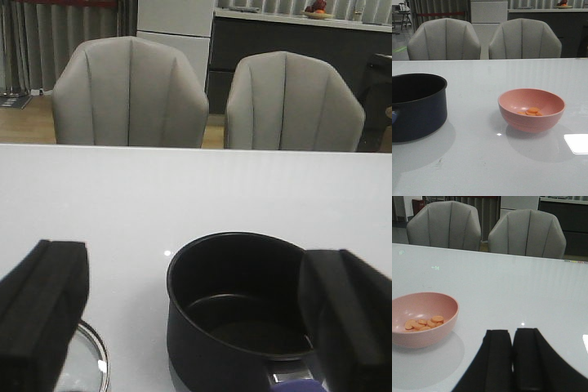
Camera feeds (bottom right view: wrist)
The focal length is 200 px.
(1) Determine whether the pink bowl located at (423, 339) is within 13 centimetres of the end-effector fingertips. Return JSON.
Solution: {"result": false}
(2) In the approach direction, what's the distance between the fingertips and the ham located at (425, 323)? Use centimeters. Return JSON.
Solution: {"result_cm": 24.5}
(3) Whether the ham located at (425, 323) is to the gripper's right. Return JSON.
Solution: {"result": false}
